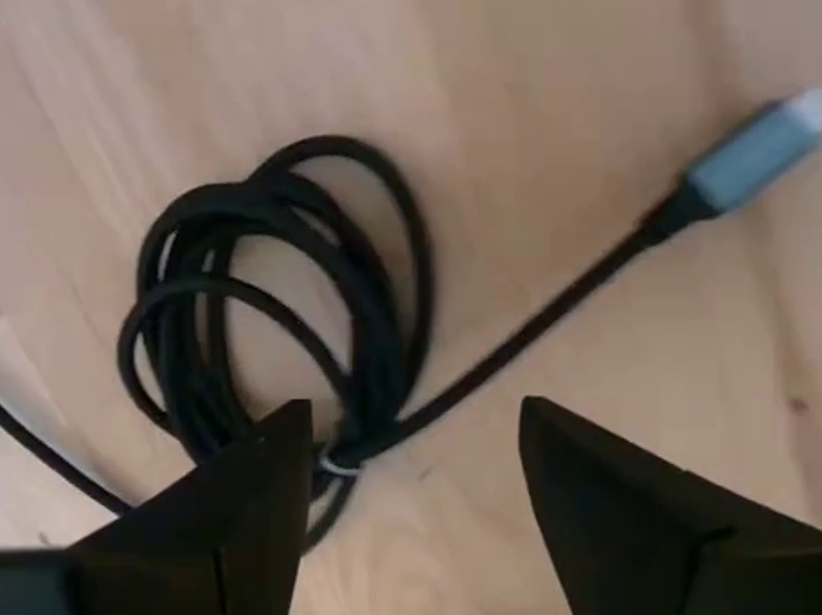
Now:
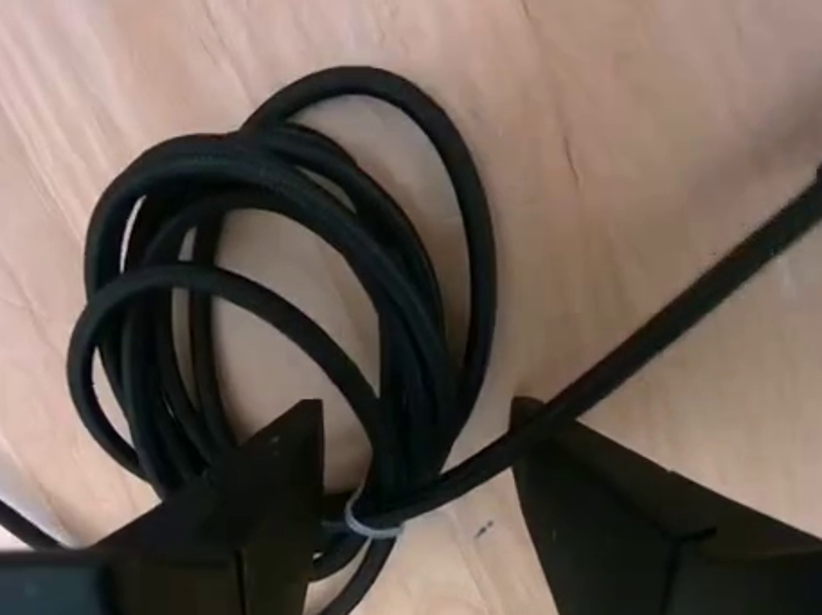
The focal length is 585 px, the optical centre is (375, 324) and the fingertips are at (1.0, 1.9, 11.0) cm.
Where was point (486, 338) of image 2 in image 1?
[424, 326]
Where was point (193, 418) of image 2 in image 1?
[211, 391]
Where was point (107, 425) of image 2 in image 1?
[145, 395]
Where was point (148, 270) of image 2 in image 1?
[180, 280]
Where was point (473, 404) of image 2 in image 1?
[416, 375]
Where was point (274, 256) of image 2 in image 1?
[270, 262]
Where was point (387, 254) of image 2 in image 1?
[360, 275]
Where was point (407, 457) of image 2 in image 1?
[366, 413]
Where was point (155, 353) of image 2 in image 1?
[181, 335]
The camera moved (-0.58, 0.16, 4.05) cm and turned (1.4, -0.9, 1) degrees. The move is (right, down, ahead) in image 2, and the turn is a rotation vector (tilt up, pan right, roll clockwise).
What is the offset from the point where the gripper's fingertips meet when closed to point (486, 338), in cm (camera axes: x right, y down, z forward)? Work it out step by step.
Match in image 1: (424, 326)
Lens distortion: small
With the camera's turn undone = (424, 326) rotated by (-1.4, 0.9, -1) degrees = (433, 339)
Shift in x = 433 - 486 = -53 px
Pixels from centre = 433 - 375 = 58 px
Depth = (focal length * move right - pixels from centre * move ahead) / shift = (585 * (-0.58) - 58 * 4.05) / (-53) = (-339.3 - 234.9) / (-53) = -574.2 / (-53) = 10.8 cm
Right of the camera = (x - centre x) * depth / focal length = (486 - 375) * 10.8 / 585 = 2.0 cm
Down from the camera = (y - centre y) * depth / focal length = (338 - 324) * 10.8 / 585 = 0.3 cm
From the fingertips = (right, down, depth) - fingertips = (2.0, 0.3, 10.8) - (1.0, 1.9, 11.0) = (1.0, -1.6, -0.2) cm
Between the fingers? maybe
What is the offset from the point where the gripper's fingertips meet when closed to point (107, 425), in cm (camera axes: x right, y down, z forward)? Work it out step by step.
Match in image 1: (145, 395)
Lens distortion: small
With the camera's turn undone = (145, 395) rotated by (-1.4, 0.9, -1) degrees = (156, 413)
Shift in x = 156 - 107 = 49 px
Pixels from centre = 156 - 375 = -219 px
Depth = (focal length * move right - pixels from centre * move ahead) / shift = (585 * (-0.58) - (-219) * 4.05) / 49 = (-339.3 - (-886.95)) / 49 = 547.65 / 49 = 11.2 cm
Right of the camera = (x - centre x) * depth / focal length = (107 - 375) * 11.2 / 585 = -5.1 cm
Down from the camera = (y - centre y) * depth / focal length = (425 - 324) * 11.2 / 585 = 1.9 cm
From the fingertips = (right, down, depth) - fingertips = (-5.1, 1.9, 11.2) - (1.0, 1.9, 11.0) = (-6.1, 0.0, 0.2) cm
Between the fingers? no
